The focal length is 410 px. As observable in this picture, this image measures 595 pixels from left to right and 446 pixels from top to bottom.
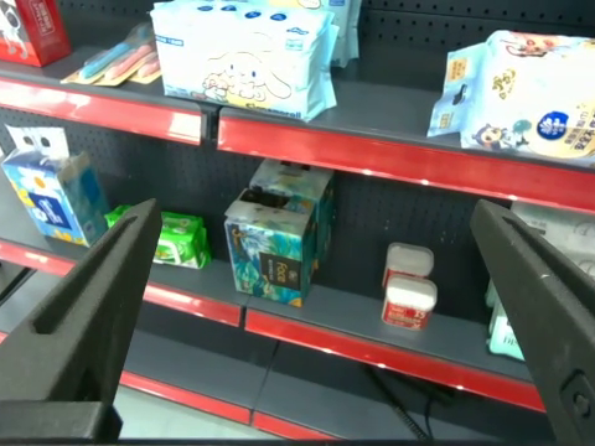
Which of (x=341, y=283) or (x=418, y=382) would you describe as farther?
(x=418, y=382)

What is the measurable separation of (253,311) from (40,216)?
18.64 inches

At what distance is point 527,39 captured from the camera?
403 mm

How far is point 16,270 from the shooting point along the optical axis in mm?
1266

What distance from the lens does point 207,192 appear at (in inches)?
37.10

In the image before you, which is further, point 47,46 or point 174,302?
point 174,302

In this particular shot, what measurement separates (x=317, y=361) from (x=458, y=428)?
1.173ft

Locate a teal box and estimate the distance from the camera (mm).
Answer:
[280,236], 642 mm

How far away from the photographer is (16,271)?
49.70 inches

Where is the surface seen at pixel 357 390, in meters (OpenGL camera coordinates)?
(0.147, -0.414, -0.990)

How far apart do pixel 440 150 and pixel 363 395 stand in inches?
28.88

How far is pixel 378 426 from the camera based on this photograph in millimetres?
936

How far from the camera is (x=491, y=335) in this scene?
699 millimetres

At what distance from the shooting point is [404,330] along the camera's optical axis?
729mm

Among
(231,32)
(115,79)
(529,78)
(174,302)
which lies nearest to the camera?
(529,78)

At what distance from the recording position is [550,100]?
390 mm

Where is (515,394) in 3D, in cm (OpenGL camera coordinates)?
(36.3, -28.7, -67.7)

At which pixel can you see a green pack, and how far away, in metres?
(179, 238), 0.752 metres

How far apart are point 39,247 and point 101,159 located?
0.261 metres
